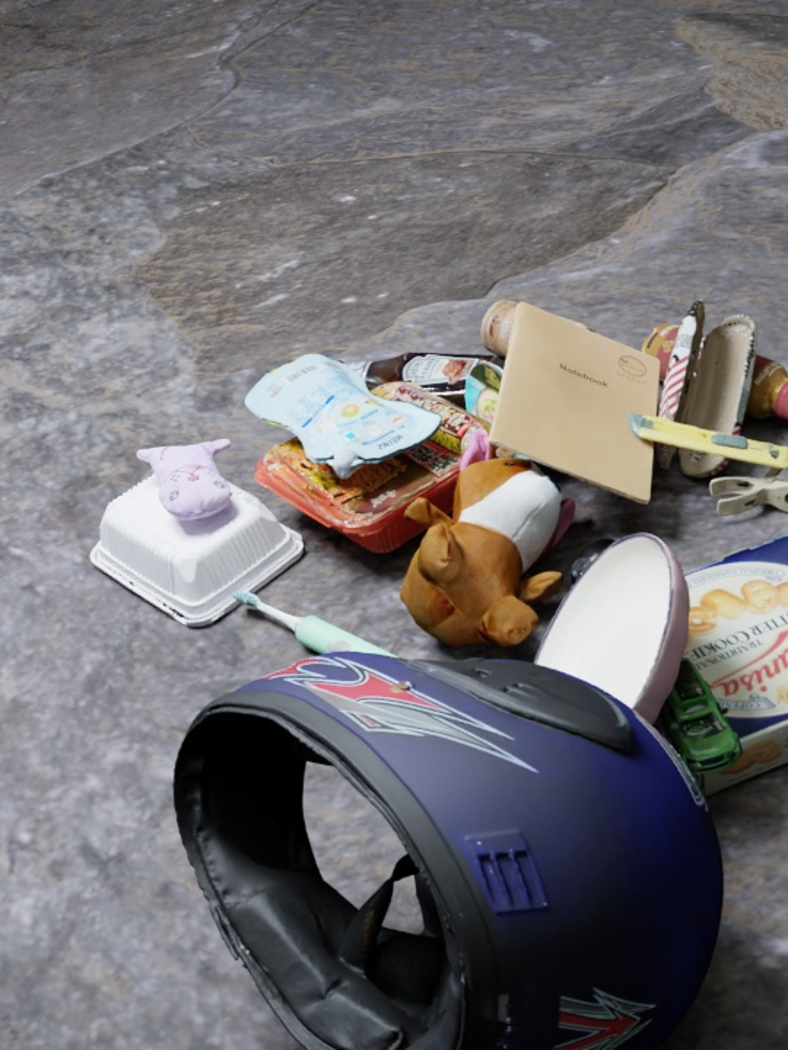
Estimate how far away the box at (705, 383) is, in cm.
122.6
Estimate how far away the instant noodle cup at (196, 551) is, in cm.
120.7
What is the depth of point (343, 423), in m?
1.181
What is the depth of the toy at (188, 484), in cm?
118.2
